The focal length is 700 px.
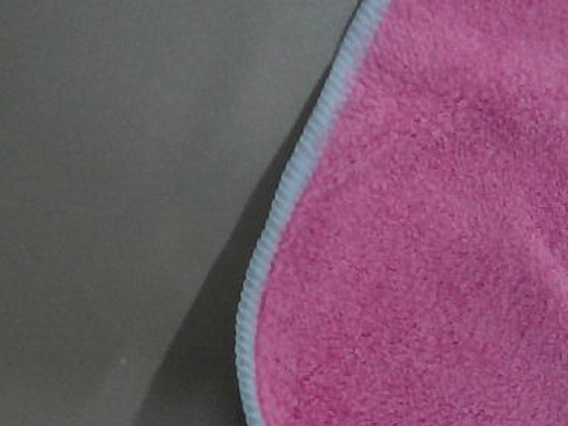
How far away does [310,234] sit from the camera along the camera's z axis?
7.02 inches

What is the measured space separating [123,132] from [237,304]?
0.164 feet

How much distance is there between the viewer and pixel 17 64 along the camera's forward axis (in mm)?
151

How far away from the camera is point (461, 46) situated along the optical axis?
0.621 feet

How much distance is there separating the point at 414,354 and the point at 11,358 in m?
0.103

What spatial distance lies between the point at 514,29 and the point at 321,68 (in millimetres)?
61

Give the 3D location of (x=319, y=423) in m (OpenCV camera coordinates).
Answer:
(0.009, 0.054, 0.181)

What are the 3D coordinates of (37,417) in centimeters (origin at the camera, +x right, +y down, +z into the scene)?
(-5.5, 4.6, 15.7)

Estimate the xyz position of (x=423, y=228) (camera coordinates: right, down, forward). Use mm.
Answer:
(37, 4, 188)

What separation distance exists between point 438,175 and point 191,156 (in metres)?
0.069

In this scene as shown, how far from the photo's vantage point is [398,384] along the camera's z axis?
19.0 centimetres

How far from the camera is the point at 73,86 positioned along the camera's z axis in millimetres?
155

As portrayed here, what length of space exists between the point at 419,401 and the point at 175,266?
7.8 cm

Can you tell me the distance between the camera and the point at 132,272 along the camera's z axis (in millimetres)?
163

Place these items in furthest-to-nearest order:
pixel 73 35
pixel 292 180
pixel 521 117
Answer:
pixel 521 117, pixel 292 180, pixel 73 35

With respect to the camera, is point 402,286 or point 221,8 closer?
point 221,8

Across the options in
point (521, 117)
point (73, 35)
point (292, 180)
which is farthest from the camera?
point (521, 117)

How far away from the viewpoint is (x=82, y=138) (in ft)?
0.515

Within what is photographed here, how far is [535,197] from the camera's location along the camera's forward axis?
0.669 feet

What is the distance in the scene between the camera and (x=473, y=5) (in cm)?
19.3

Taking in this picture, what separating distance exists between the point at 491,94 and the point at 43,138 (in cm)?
11.7

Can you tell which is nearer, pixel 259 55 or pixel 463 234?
pixel 259 55
